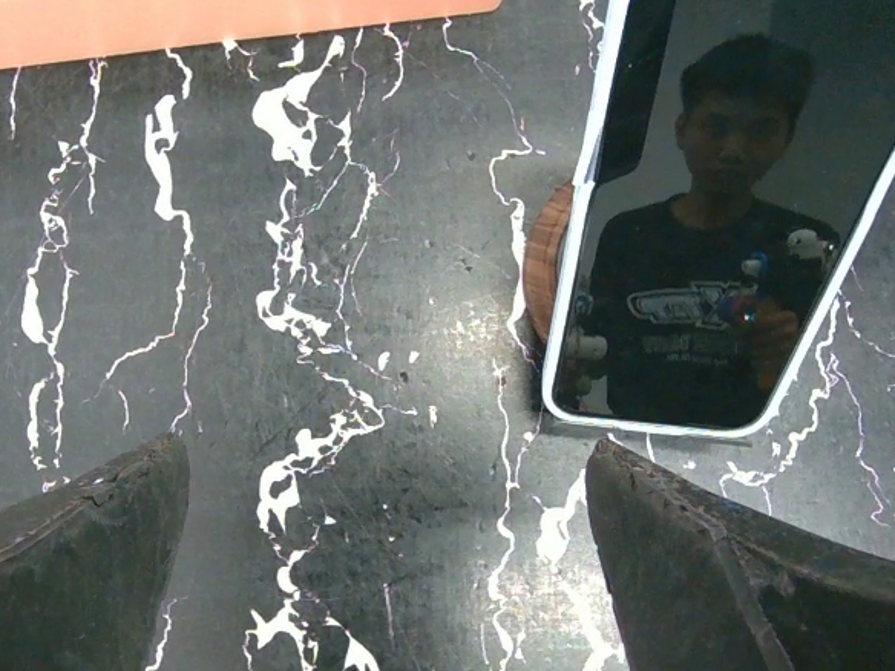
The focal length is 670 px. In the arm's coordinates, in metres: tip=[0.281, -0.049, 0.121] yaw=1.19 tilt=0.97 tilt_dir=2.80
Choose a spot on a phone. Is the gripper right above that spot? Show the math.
Phone: at (762, 103)
Going straight down, the gripper lands at: (406, 447)
Gap right in the image ≈ 0.090 m
Gap up in the image ≈ 0.082 m
Image right, in the arm's axes = (cos(yaw), sin(yaw)) = (cos(1.19), sin(1.19)) = (0.372, 0.928)
Image up, in the arm's axes = (-sin(yaw), cos(yaw)) = (-0.928, 0.372)
Move = gap right · image right + gap up · image up = 0.090 · (0.372, 0.928) + 0.082 · (-0.928, 0.372) = (-0.043, 0.114) m
Goal = tip + move = (0.281, -0.049) + (-0.043, 0.114) = (0.238, 0.065) m
Distance to move = √((-0.043)² + 0.114²) = 0.122 m
Lined up (within 0.02 m)? 0.122 ≥ 0.02, so no
